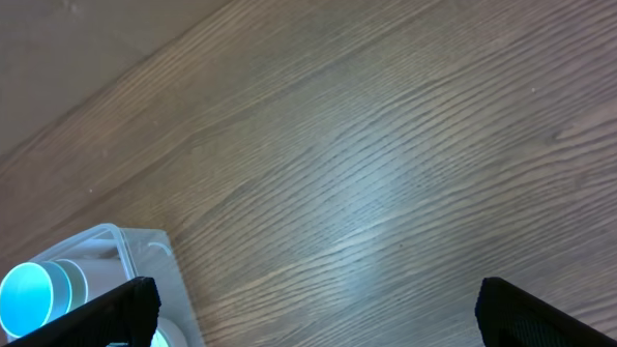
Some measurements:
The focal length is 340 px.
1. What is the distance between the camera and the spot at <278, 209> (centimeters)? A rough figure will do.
43
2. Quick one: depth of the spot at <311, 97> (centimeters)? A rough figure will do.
44
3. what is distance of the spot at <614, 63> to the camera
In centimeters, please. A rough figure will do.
35
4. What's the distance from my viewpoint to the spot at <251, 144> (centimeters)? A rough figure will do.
45
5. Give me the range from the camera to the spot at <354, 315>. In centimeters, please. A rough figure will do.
39
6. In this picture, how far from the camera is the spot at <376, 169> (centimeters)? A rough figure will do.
40
